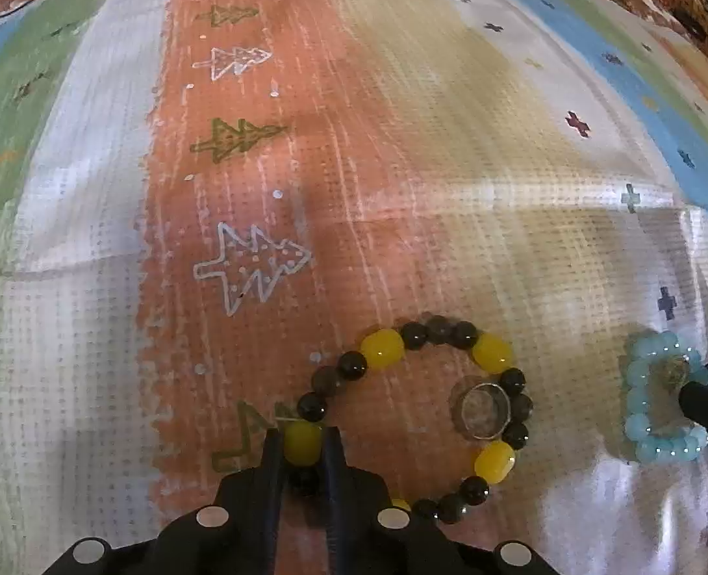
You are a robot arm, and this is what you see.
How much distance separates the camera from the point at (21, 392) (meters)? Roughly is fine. Roughly 0.10 m from the viewpoint.
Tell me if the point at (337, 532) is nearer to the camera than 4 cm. no
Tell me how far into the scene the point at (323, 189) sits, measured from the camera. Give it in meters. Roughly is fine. Somewhere near 0.16 m.
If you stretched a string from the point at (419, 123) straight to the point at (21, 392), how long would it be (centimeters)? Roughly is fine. It's about 20 cm.
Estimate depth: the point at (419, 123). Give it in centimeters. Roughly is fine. It's roughly 18 cm from the lens.
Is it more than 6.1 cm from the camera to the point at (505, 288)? yes
